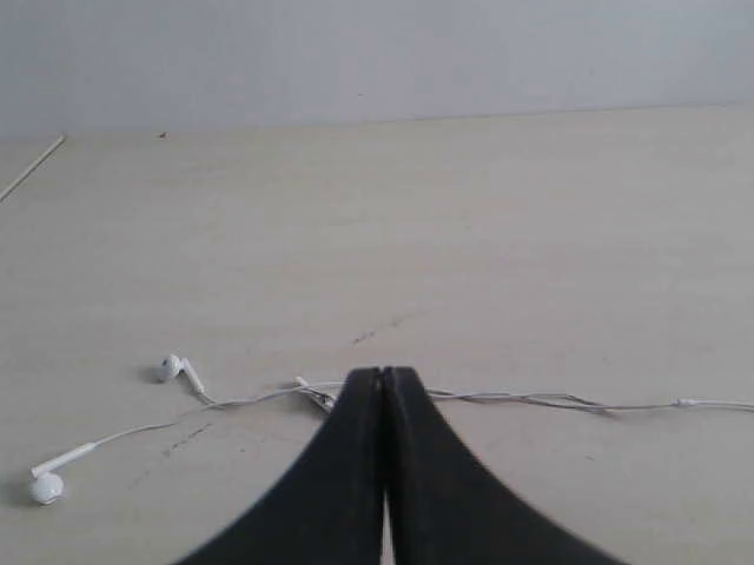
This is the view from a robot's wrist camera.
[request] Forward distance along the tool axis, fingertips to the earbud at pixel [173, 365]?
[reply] about 214 mm
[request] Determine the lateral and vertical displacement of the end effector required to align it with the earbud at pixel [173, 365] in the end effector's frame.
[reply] left by 127 mm; down by 119 mm
